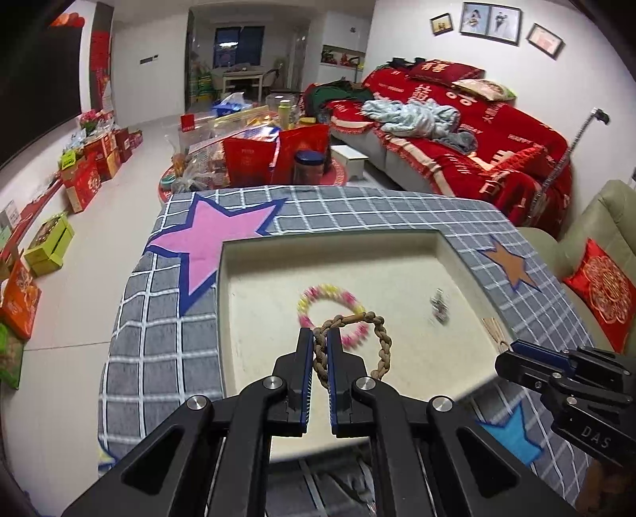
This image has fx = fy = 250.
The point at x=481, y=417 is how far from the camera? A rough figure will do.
173 mm

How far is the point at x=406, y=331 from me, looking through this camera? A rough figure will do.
235 mm

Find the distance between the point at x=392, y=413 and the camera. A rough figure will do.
64 mm

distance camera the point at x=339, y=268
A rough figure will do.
286 mm

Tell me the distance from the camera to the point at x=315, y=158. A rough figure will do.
677 mm

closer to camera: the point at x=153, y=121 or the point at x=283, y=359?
The point at x=283, y=359

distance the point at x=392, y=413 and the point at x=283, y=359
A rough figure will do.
49 mm

